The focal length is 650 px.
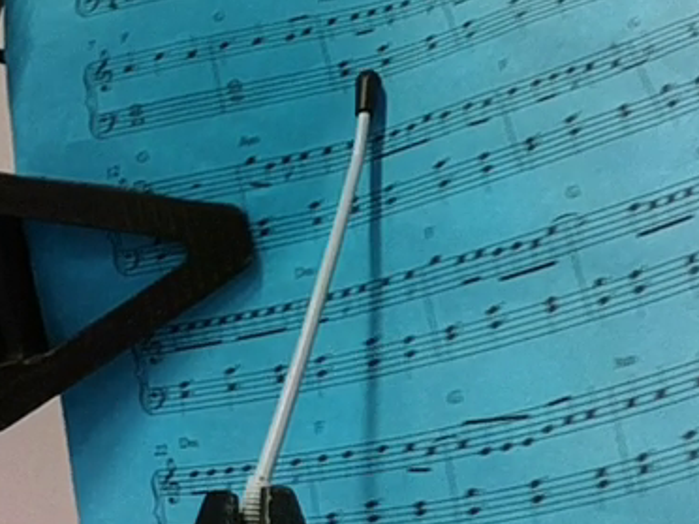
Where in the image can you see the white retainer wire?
[322,284]

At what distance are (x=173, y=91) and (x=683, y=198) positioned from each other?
122 millimetres

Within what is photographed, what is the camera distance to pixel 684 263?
0.118 meters

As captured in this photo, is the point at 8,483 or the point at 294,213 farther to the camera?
the point at 8,483

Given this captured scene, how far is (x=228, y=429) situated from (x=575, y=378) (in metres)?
0.079

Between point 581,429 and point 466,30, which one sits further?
point 466,30

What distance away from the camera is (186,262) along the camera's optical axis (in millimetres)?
146

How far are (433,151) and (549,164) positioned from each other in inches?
1.07

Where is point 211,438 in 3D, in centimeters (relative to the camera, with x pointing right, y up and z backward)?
(-3.2, -4.3, -14.9)

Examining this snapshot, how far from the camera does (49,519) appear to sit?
506mm

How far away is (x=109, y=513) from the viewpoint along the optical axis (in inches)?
6.07

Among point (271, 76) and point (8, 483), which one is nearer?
point (271, 76)

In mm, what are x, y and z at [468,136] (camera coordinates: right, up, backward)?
(27, 28, -142)

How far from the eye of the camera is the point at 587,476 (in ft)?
0.390

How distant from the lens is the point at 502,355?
0.430ft

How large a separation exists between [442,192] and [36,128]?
105 millimetres

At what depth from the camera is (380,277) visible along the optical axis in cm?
14.5

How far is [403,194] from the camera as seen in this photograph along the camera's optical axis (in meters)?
0.147
